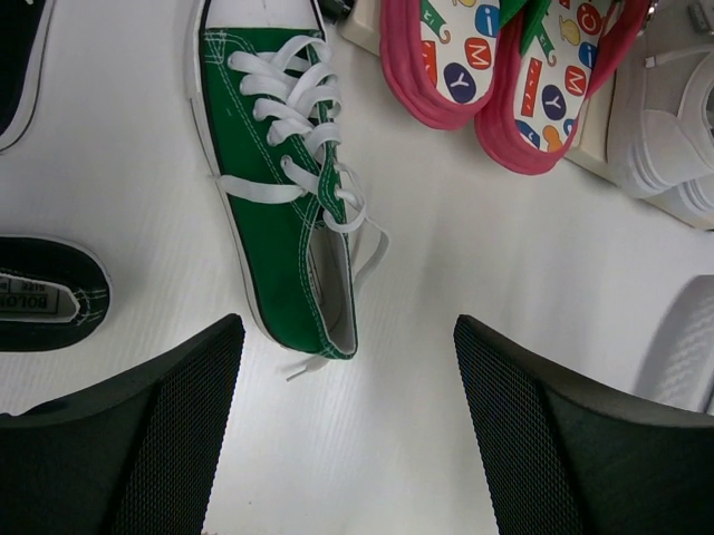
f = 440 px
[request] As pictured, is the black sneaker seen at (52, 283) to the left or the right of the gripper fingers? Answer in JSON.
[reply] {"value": "left"}
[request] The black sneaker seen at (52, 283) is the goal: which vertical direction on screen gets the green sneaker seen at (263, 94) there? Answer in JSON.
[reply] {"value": "down"}
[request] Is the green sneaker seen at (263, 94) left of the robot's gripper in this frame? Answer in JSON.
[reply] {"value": true}
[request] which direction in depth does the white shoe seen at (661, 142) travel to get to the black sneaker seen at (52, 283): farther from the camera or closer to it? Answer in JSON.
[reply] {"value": "closer"}
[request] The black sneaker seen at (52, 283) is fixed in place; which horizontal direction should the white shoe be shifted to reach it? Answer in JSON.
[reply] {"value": "left"}
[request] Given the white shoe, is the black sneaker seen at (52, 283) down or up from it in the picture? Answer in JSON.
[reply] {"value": "down"}
